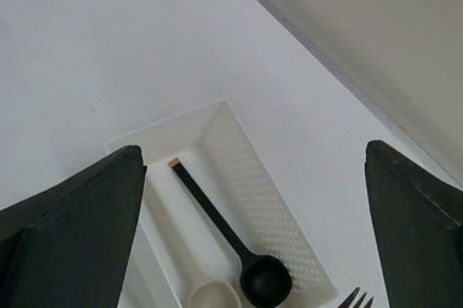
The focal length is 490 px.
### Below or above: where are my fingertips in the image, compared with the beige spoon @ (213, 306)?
above

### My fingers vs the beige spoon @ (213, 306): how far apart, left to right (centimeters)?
left: 4.8 cm

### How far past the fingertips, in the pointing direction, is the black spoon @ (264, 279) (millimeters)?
approx. 74 mm

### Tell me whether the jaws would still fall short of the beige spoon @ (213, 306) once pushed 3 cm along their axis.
yes

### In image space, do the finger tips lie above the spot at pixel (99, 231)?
yes

